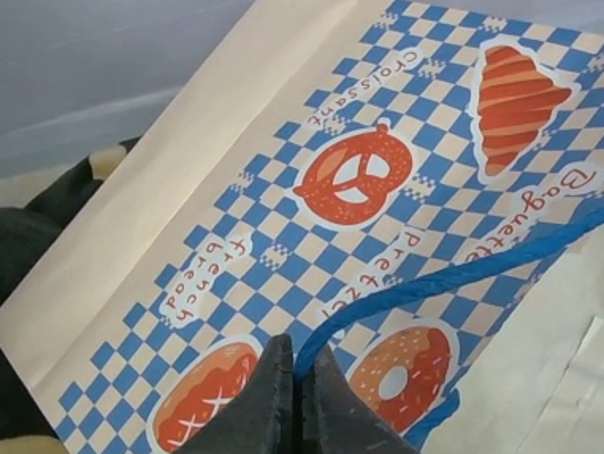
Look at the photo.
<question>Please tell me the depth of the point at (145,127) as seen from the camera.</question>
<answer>55.0 cm.</answer>
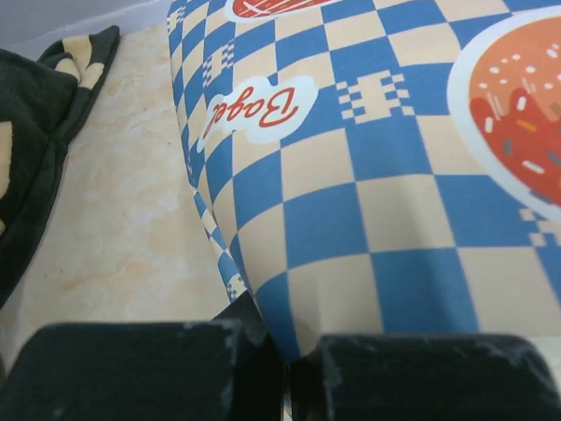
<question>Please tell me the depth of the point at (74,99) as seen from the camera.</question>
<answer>37.5 cm.</answer>
